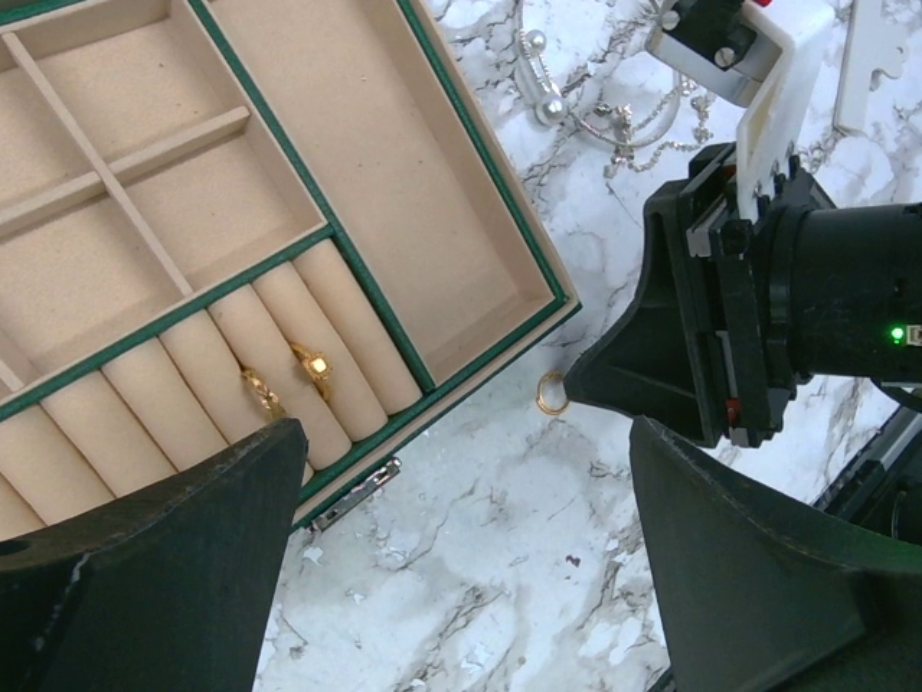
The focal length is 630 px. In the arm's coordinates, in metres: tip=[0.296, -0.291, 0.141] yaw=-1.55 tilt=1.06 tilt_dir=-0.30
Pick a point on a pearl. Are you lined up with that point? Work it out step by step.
Pearl: at (551, 107)
Spot straight below the gripper: (372, 428)
Offset right in the image ≈ 0.101 m
Offset up in the image ≈ 0.155 m
Image right, in the arm's axes = (cos(yaw), sin(yaw)) = (cos(-1.55), sin(-1.55)) = (0.021, -1.000)
Image up, in the arm's axes = (-sin(yaw), cos(yaw)) = (1.000, 0.021)
Move = offset right · image right + offset up · image up = 0.101 · (0.021, -1.000) + 0.155 · (1.000, 0.021) = (0.157, -0.098) m
New position = tip + move = (0.296, -0.291) + (0.157, -0.098) = (0.453, -0.389) m
Distance to move = √(0.157² + (-0.098)²) = 0.185 m
Lined up (within 0.02 m)? 0.185 ≥ 0.02, so no
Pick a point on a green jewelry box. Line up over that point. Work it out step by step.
Green jewelry box: at (144, 147)
Spot straight below the gripper: (372, 428)
Offset right in the image ≈ -0.070 m
Offset up in the image ≈ 0.086 m
Image right, in the arm's axes = (cos(yaw), sin(yaw)) = (cos(-1.55), sin(-1.55)) = (0.021, -1.000)
Image up, in the arm's axes = (-sin(yaw), cos(yaw)) = (1.000, 0.021)
Move = offset right · image right + offset up · image up = -0.070 · (0.021, -1.000) + 0.086 · (1.000, 0.021) = (0.085, 0.072) m
New position = tip + move = (0.296, -0.291) + (0.085, 0.072) = (0.381, -0.219) m
Distance to move = √(0.085² + 0.072²) = 0.111 m
Lined up before moving (within 0.02 m)? 0.111 ≥ 0.02, so no
